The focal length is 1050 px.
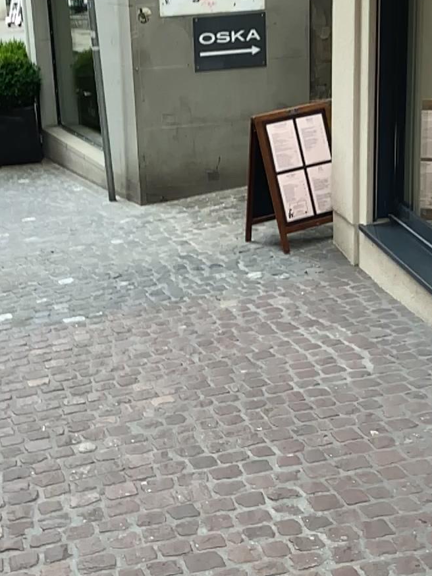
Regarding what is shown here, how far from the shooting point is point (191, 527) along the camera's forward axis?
10.6 ft

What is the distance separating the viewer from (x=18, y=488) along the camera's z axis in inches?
140

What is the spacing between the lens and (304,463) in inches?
142

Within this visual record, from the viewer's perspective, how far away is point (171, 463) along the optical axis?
367cm

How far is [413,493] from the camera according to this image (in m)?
3.34

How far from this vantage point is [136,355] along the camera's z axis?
4765 millimetres
